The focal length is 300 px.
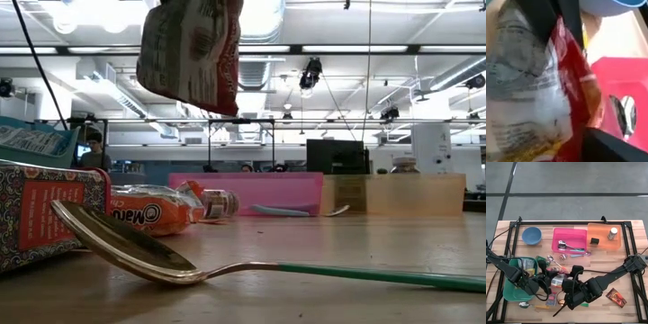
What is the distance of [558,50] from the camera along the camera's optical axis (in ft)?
0.388

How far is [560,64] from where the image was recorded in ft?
0.391

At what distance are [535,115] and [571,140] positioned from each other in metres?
0.017

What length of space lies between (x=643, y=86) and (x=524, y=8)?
1.499 feet

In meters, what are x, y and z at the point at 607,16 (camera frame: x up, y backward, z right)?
(0.106, -0.522, 0.062)

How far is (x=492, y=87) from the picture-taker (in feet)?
0.406

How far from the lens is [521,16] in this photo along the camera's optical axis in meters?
0.122

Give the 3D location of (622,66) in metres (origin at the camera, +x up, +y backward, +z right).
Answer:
(0.020, -0.453, 0.076)

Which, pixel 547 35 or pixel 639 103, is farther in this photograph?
pixel 639 103

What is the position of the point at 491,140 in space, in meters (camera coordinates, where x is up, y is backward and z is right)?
(-0.025, -0.121, -0.031)

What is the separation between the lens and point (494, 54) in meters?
0.127

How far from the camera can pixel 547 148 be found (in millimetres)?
113

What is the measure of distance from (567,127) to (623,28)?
49.7cm

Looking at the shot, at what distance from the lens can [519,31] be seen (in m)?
0.124

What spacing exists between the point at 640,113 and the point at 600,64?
0.140m

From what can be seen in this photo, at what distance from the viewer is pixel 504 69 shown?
124mm

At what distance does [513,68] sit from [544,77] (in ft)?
0.048

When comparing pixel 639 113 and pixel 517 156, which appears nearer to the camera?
pixel 517 156

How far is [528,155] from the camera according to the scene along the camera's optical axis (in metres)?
0.114

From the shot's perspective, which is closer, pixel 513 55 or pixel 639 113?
pixel 513 55
